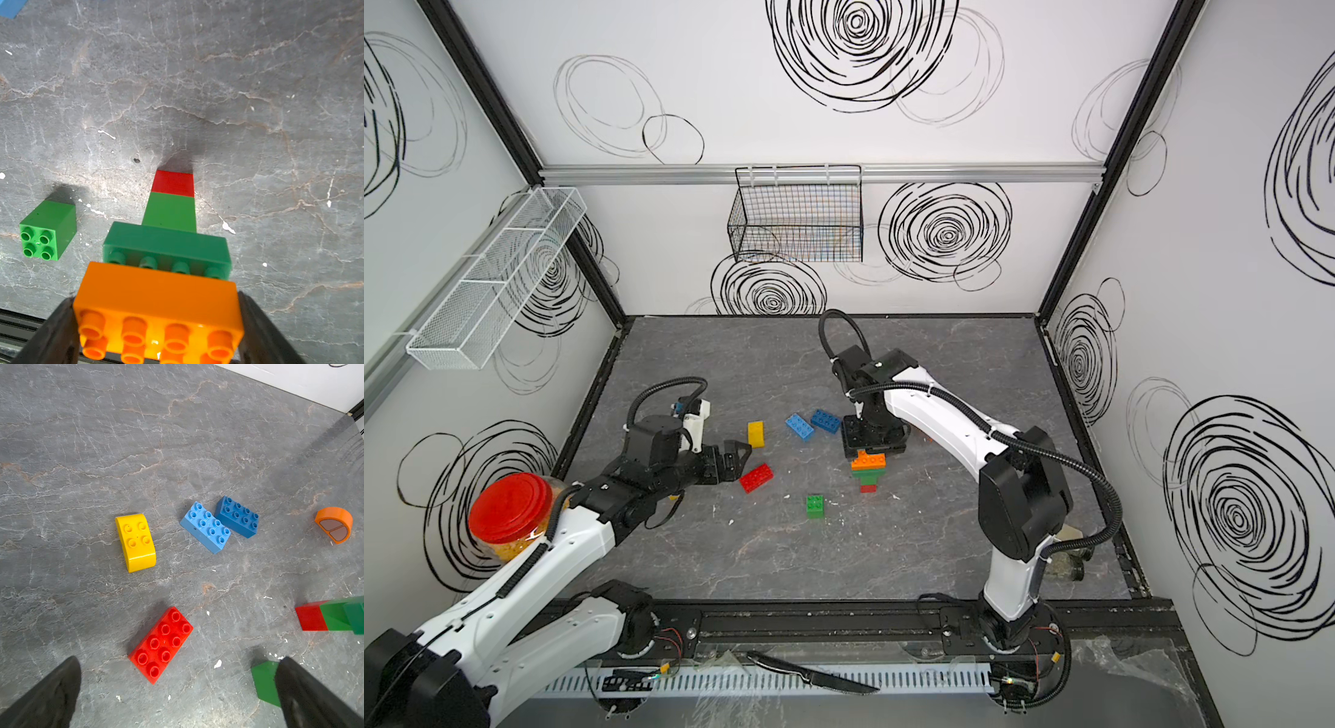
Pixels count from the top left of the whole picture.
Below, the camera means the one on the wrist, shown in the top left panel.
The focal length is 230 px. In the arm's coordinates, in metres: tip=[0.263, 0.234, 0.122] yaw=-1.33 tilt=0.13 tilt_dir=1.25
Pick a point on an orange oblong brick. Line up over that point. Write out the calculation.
Orange oblong brick: at (157, 303)
Spot straight below the gripper: (158, 309)
Gap right in the image: about 0.000 m
Gap up in the image: about 0.010 m
Image right, in the arm's axes = (cos(yaw), sin(yaw)) = (cos(-1.33), sin(-1.33)) = (0.238, -0.971)
Image up, in the arm's axes = (-sin(yaw), cos(yaw)) = (0.971, 0.238)
Move = gap right * image right + gap up * image up = 0.000 * (0.238, -0.971) + 0.010 * (0.971, 0.238) = (0.010, 0.002) m
New position = tip + move = (0.263, 0.234) + (0.010, 0.002) = (0.273, 0.236) m
Length of the move = sqrt(0.010^2 + 0.002^2) = 0.010 m
Already lined up (within 0.02 m)? 0.010 < 0.02, so yes
